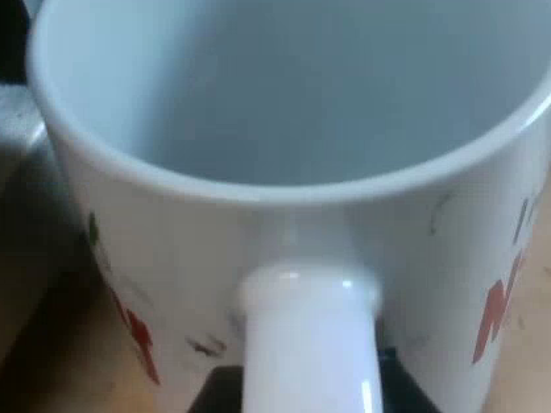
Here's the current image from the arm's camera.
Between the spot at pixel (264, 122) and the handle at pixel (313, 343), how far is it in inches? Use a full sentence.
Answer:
Between the handle at pixel (313, 343) and the spot at pixel (264, 122), the distance is 3.5 in.
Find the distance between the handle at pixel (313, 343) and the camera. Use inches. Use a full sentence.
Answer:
From the look of it, the handle at pixel (313, 343) is 3.8 in from the camera.
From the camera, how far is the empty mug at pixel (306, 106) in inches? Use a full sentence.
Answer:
The depth of the empty mug at pixel (306, 106) is 6.9 in.
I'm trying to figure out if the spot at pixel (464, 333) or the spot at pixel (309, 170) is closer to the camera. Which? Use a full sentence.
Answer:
Comparing how far the spot at pixel (464, 333) and the spot at pixel (309, 170) are from the camera, the nearer is the spot at pixel (464, 333).
